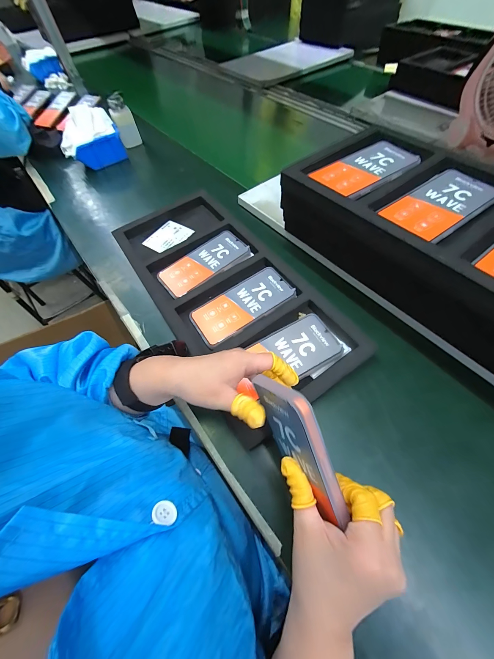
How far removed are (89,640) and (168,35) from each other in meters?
2.232

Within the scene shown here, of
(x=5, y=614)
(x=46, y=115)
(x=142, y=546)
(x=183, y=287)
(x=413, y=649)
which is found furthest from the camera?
(x=46, y=115)

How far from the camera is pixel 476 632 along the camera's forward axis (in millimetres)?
232

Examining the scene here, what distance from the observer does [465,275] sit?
24.7cm

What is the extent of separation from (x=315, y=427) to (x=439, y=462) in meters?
0.228

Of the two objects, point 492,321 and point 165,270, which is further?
point 165,270

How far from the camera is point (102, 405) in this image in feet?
0.805

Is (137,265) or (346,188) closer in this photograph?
(346,188)

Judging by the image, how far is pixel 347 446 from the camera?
0.308 metres

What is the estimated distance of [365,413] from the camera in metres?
0.324

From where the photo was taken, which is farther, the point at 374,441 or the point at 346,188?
the point at 346,188

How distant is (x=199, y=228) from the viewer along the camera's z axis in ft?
1.686

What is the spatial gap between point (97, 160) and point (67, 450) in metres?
0.770

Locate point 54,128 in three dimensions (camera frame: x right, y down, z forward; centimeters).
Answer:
(-61.3, -63.9, 78.8)

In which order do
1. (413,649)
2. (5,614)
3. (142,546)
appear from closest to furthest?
1. (5,614)
2. (142,546)
3. (413,649)

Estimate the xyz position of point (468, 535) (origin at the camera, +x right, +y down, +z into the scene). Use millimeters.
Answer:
(231, 215, 258)

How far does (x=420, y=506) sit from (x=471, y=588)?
7.4 cm

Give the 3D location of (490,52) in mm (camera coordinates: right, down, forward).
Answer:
(488, -555, 497)

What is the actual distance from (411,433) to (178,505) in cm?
28.4

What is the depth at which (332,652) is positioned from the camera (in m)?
0.174

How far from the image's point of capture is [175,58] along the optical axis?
1.199m

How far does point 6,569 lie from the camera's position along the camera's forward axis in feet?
0.405

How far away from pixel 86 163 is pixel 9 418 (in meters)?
0.756
